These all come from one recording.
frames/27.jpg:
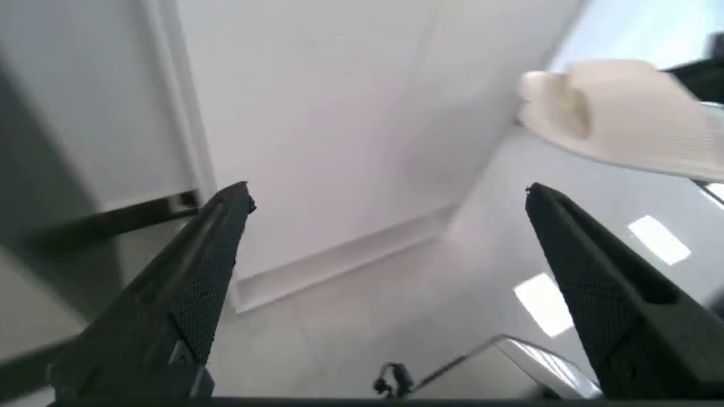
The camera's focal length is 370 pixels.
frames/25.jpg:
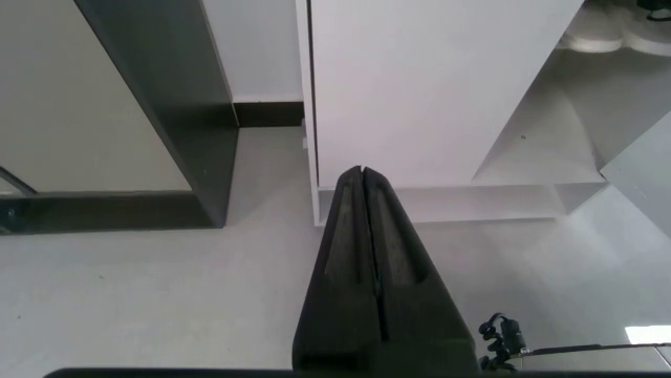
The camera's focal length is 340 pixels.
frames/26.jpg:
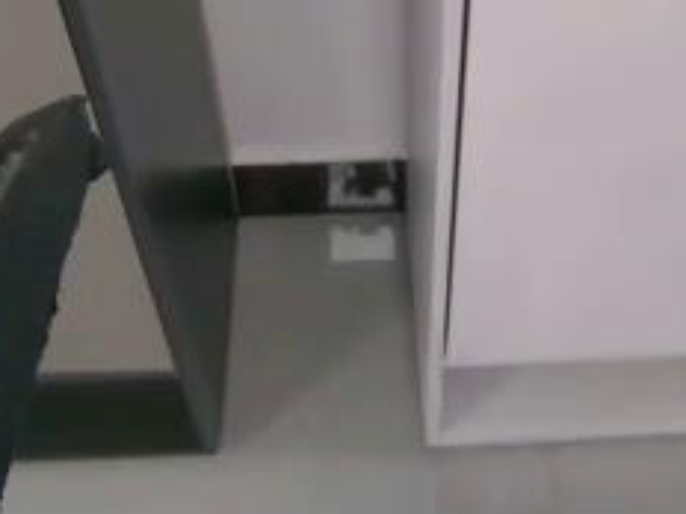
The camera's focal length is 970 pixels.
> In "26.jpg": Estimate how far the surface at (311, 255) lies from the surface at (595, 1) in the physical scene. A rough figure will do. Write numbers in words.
Five hundred thirty-seven millimetres.
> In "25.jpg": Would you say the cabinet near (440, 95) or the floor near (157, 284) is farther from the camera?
The floor.
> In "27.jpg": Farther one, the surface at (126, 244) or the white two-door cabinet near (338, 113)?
The surface at (126, 244).
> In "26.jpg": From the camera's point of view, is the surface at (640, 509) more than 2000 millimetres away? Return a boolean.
False
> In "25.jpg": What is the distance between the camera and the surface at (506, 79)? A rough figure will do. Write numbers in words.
Four hundred twenty millimetres.
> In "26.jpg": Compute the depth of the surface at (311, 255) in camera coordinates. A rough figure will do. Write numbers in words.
Nine hundred eighty-three millimetres.
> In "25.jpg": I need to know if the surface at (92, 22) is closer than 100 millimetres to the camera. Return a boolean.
False
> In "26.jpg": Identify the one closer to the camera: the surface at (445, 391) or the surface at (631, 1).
The surface at (631, 1).
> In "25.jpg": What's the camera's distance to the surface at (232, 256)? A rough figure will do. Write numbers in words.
Six hundred ninety-five millimetres.
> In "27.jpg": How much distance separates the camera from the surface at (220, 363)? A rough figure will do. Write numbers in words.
Seven hundred twenty-nine millimetres.
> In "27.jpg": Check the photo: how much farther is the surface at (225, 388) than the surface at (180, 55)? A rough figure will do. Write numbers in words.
Three hundred seventy-three millimetres.
